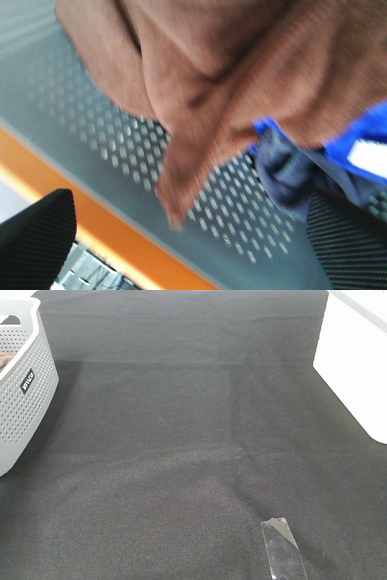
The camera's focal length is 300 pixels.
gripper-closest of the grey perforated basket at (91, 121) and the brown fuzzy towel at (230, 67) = the brown fuzzy towel
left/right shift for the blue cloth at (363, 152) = right 0.120 metres
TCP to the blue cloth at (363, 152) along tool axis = 0.088 metres
